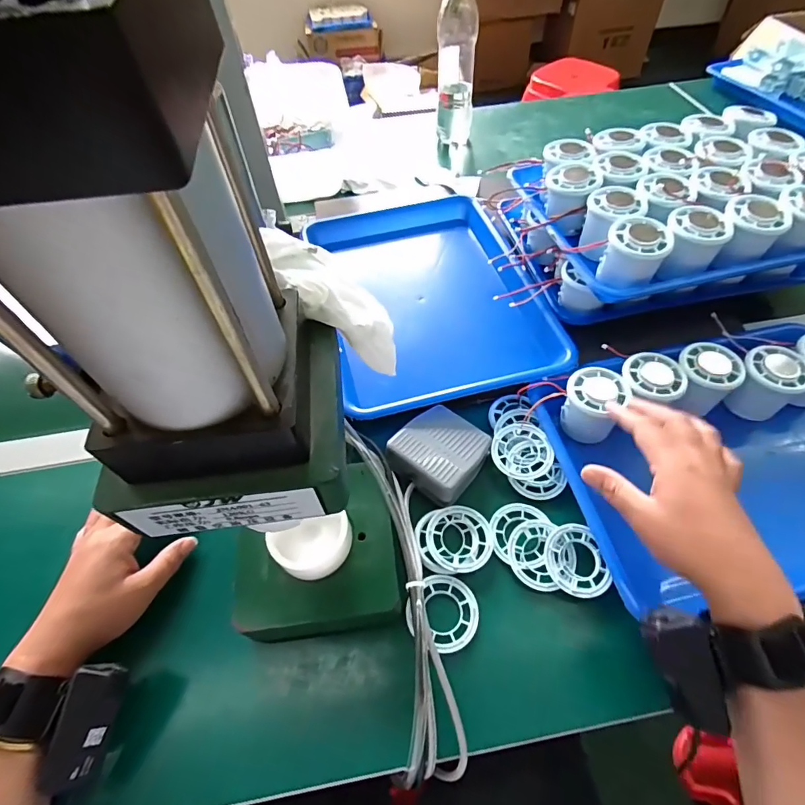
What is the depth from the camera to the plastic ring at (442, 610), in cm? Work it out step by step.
Edge pixels: (442, 574), (442, 655)
True size across the line of sight ~ 6.4 cm
Apparent size = 655 - 574 = 81 px
Focal length ~ 460 px
Distance from the camera = focal length * true size / apparent size = 460 * 6.4 / 81 = 36.3 cm
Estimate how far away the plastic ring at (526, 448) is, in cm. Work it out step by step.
Edge pixels: (490, 452), (554, 452)
True size across the line of sight ~ 6.1 cm
Apparent size = 554 - 490 = 64 px
Distance from the camera = focal length * true size / apparent size = 460 * 6.1 / 64 = 43.8 cm
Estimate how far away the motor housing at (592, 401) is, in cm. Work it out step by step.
Edge pixels: (593, 366), (593, 444)
True size across the line of sight ~ 7.5 cm
Apparent size = 444 - 366 = 78 px
Distance from the camera = focal length * true size / apparent size = 460 * 7.5 / 78 = 44.2 cm
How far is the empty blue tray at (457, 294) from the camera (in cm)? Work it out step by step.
Edge pixels: (343, 402), (576, 347)
True size across the line of sight ~ 28.8 cm
Apparent size = sqrt((576 - 343)**2 + (402 - 347)**2) = 239 px
Distance from the camera = focal length * true size / apparent size = 460 * 28.8 / 239 = 55.4 cm
